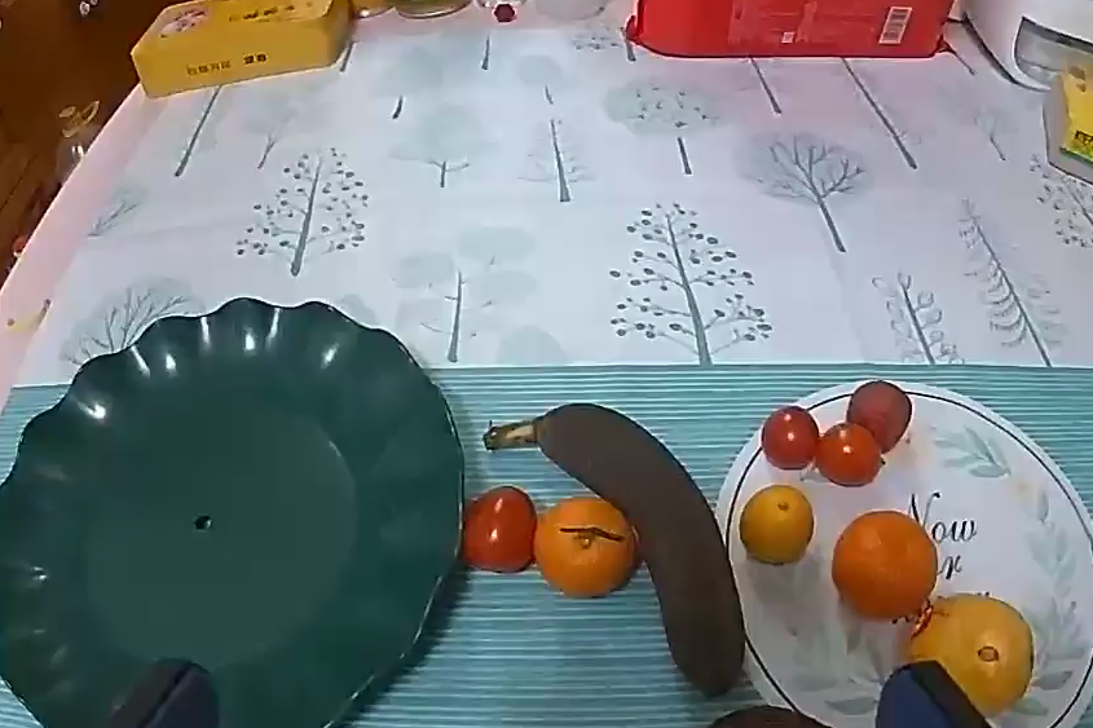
<question>If you ran np.flipud on the photo, which side would the dark green scalloped plate near (237,492) appear on, right or left?</question>
<answer>left</answer>
<question>Would lifting the dark green scalloped plate near (237,492) straight up in the picture leave it on the right side of the image?</question>
<answer>no</answer>
